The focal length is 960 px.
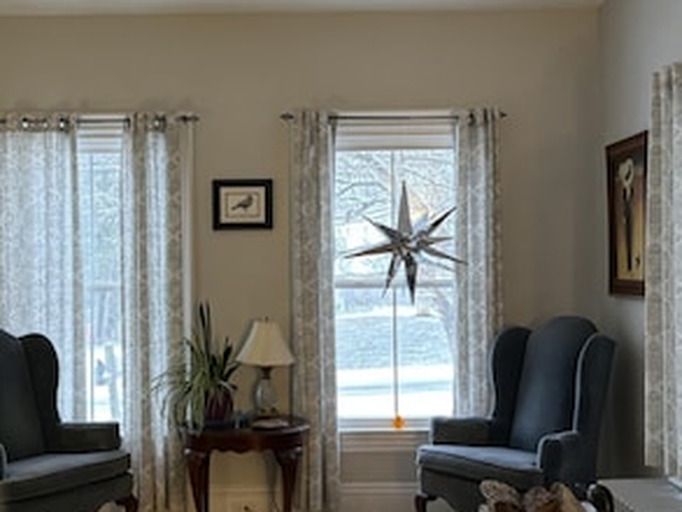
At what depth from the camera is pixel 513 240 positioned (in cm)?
513

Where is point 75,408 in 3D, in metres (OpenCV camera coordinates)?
(-1.37, 0.79, 4.91)

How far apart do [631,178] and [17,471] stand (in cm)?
308

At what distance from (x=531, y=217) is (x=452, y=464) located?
1.44 metres

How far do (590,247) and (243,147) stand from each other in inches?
74.2

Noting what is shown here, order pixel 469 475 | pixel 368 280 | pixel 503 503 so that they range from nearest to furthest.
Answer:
pixel 503 503, pixel 469 475, pixel 368 280

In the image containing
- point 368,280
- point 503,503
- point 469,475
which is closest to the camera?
point 503,503

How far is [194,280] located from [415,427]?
1414 mm

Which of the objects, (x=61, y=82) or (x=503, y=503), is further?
(x=61, y=82)

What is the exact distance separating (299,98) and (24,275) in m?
1.71

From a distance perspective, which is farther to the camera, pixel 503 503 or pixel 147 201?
pixel 147 201

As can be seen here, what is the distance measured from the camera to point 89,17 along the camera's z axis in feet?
16.4

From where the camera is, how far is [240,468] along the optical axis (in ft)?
16.8

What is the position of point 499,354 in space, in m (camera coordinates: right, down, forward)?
(0.79, 0.49, 4.86)

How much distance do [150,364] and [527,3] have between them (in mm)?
2681

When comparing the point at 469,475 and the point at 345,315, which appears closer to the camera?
the point at 469,475

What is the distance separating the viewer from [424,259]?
512 centimetres

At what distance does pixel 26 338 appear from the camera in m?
4.76

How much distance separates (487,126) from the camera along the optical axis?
4987 mm

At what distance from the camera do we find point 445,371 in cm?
518

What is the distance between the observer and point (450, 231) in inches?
200

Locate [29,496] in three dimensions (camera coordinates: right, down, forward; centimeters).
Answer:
(-136, 105, 414)

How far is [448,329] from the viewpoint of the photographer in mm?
5178
